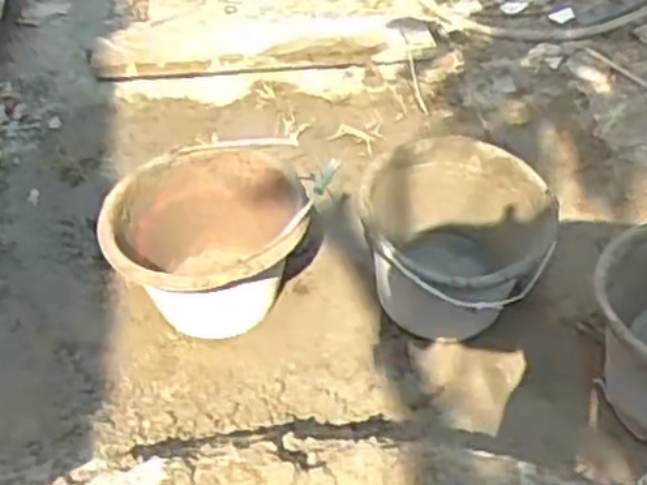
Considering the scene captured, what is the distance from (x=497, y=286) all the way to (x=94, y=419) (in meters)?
0.62

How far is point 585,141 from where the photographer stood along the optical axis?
1713 mm

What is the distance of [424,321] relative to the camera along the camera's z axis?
1346 millimetres

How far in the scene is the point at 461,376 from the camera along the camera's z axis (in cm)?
128.9

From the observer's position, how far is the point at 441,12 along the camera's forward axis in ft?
7.44

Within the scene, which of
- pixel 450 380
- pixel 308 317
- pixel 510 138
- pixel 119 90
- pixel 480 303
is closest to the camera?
pixel 480 303

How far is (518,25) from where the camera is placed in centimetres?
210.1

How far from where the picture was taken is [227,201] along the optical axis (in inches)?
58.74

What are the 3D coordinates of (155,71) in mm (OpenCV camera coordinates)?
(-394, -404, 2086)

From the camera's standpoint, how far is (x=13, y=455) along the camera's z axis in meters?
1.30

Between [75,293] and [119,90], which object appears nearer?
[75,293]

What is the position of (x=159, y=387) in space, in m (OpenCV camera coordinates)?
(-0.251, 0.223, 1.361)

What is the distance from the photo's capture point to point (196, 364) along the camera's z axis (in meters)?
1.39

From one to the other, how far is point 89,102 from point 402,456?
1412 millimetres

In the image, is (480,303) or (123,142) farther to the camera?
(123,142)

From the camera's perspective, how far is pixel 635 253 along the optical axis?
1.16 m

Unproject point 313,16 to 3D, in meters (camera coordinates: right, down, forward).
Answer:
(-0.025, -0.585, 2.277)

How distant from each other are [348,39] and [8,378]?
112.6cm

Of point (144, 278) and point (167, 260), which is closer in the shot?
point (144, 278)

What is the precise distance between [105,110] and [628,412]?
4.374 ft

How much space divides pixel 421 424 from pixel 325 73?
1.04 metres

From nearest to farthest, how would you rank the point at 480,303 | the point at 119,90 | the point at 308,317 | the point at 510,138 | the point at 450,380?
1. the point at 480,303
2. the point at 450,380
3. the point at 308,317
4. the point at 510,138
5. the point at 119,90

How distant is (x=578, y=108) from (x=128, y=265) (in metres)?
1.02
